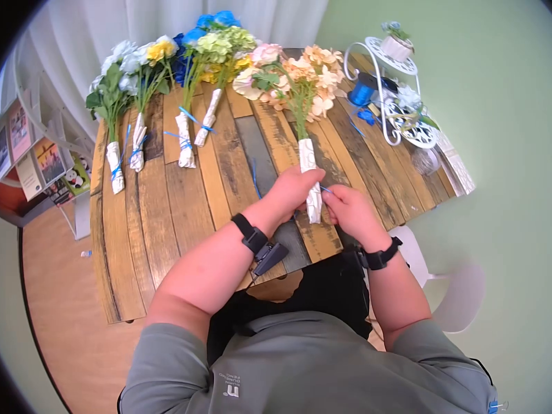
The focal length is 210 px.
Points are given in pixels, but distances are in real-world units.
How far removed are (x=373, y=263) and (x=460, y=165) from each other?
590 millimetres

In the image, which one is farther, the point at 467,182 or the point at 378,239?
the point at 467,182

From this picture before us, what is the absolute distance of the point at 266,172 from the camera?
485 mm

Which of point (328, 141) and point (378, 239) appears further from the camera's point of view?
point (328, 141)

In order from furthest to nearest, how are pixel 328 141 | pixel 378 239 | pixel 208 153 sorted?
pixel 328 141, pixel 208 153, pixel 378 239

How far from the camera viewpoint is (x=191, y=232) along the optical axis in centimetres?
41.6

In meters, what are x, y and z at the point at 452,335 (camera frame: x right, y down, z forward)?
(0.507, 0.377, 0.369)

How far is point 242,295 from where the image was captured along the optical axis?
577mm

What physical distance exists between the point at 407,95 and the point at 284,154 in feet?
1.515

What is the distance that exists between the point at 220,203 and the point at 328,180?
259mm

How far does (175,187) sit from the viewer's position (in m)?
0.448

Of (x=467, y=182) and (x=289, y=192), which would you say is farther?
(x=467, y=182)

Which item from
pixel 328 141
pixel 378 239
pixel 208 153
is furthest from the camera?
pixel 328 141

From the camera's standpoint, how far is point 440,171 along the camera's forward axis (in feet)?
1.883

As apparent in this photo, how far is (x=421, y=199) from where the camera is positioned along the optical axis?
0.521m

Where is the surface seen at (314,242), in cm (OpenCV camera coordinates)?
(8.2, 7.6, 44.4)

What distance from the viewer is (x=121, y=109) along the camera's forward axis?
0.492 m

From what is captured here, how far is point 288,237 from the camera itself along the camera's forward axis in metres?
0.440

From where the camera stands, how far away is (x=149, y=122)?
499 millimetres

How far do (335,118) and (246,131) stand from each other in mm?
266

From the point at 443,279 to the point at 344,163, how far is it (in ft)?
2.255

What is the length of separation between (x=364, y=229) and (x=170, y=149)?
0.479 meters

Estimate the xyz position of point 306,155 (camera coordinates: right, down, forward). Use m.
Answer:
(0.058, -0.099, 0.394)
